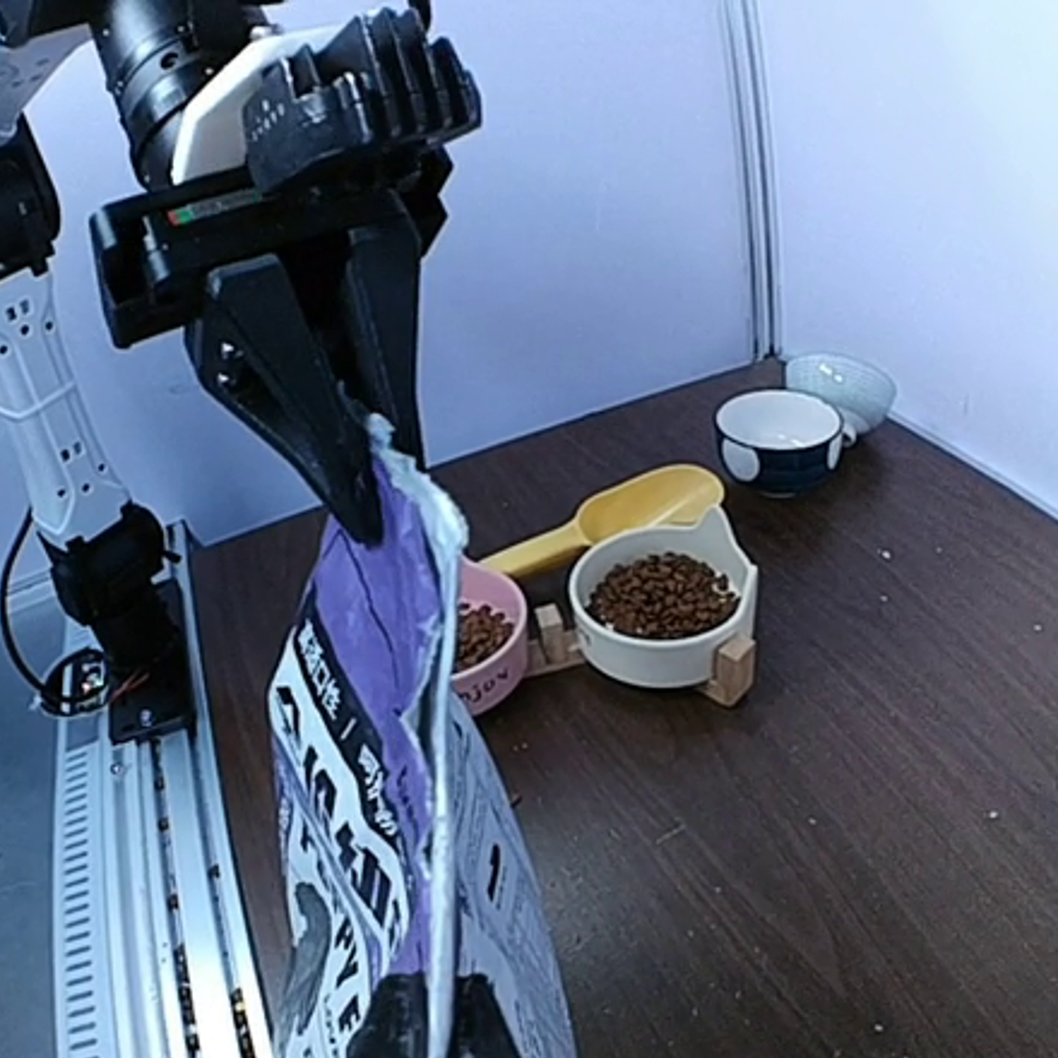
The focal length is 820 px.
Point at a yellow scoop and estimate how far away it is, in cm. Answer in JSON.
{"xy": [676, 494], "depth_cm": 61.2}
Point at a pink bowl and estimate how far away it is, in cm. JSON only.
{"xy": [503, 674], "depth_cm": 51.2}
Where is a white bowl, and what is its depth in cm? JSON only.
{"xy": [643, 662], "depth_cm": 49.2}
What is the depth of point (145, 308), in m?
0.22
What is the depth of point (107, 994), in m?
0.41
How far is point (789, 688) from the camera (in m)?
0.49
